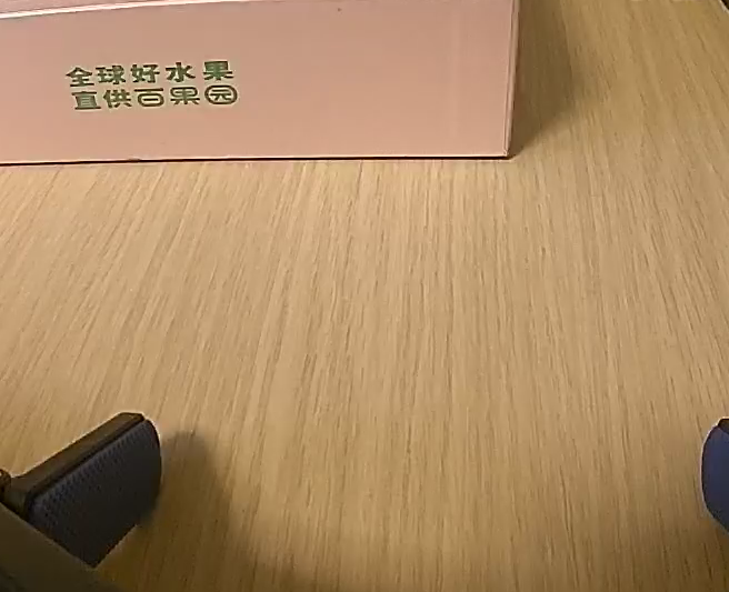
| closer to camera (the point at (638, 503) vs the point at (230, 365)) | the point at (638, 503) |
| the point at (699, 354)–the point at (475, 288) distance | 2 inches |
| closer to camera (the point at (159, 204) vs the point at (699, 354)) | the point at (699, 354) |
